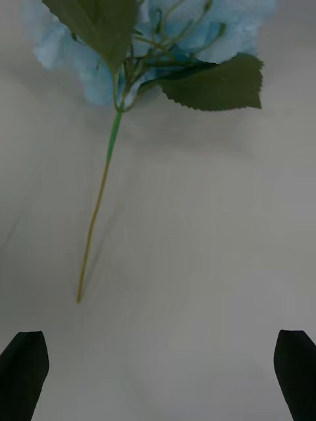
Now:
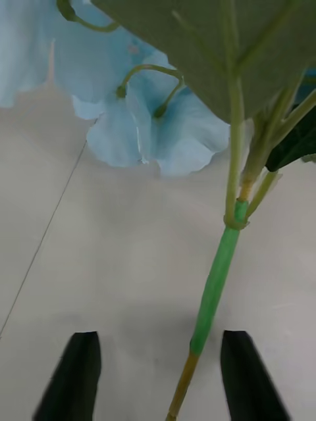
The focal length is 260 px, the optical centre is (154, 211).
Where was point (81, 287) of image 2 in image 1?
[76, 160]
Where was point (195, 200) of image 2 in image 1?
[130, 122]
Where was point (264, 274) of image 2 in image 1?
[157, 156]
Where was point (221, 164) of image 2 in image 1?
[144, 106]
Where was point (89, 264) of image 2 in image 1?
[81, 150]
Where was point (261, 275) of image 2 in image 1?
[156, 157]
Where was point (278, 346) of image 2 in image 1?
[160, 189]
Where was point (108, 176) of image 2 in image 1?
[93, 110]
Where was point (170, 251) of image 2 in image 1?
[117, 145]
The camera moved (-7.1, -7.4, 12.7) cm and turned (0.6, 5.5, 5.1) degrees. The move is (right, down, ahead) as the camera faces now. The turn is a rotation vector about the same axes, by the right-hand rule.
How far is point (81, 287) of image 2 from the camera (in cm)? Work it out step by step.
Match in image 1: (76, 160)
Lens distortion: small
Without the rotation = (76, 160) rotated by (-0.6, -5.5, -5.1) degrees = (44, 170)
Shift in y = 170 - 287 = -117 px
Pixels from centre = 170 - 211 = -41 px
Depth = (focal length × move down - pixels from centre × move ahead) / shift = (260 × (-7.4) - (-41) × 12.7) / (-117) = (-1924 - (-520.7)) / (-117) = -1403.3 / (-117) = 12.0 cm
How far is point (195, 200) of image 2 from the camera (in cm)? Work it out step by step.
Match in image 1: (130, 122)
Lens distortion: small
Without the rotation = (130, 122) rotated by (-0.6, -5.5, -5.1) degrees = (97, 127)
Shift in x = 97 - 195 = -98 px
Pixels from centre = 97 - 154 = -57 px
Depth = (focal length × move right - pixels from centre × move ahead) / shift = (260 × (-7.1) - (-57) × 12.7) / (-98) = (-1846 - (-723.9)) / (-98) = -1122.1 / (-98) = 11.4 cm
